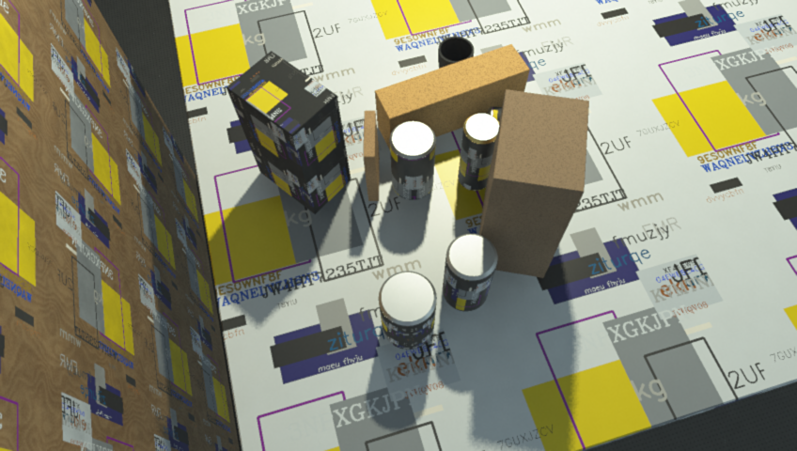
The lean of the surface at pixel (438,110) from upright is 0°.
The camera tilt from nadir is 28°.
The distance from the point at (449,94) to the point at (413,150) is 14.2 cm.
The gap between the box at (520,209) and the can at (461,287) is 0.9 cm.
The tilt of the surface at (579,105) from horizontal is 0°.
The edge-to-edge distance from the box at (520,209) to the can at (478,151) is 0.4 cm.
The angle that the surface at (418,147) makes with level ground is 1°.
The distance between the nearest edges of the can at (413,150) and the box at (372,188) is 2.1 cm.
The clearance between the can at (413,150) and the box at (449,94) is 3.5 cm.
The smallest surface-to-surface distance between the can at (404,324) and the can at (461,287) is 2.7 cm.
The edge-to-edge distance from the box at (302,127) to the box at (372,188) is 2.9 cm.
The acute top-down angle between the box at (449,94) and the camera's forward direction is 69°.
